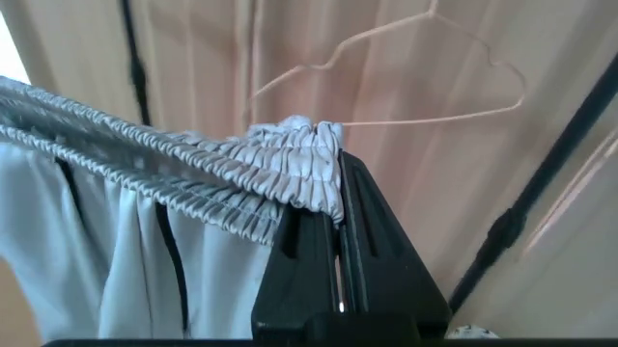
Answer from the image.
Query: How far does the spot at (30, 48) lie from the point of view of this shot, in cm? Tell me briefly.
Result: The distance from the camera to the spot at (30, 48) is 104.5 centimeters.
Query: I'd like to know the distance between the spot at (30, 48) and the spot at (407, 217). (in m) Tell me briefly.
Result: Straight-line distance, the spot at (30, 48) to the spot at (407, 217): 1.340 meters.
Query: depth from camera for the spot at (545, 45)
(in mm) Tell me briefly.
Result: The distance between the lens and the spot at (545, 45) is 579 millimeters.
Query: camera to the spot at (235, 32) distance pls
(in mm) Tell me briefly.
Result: The depth of the spot at (235, 32) is 769 millimeters.
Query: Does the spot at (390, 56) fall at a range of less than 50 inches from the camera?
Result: yes
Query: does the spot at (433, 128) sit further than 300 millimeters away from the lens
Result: yes
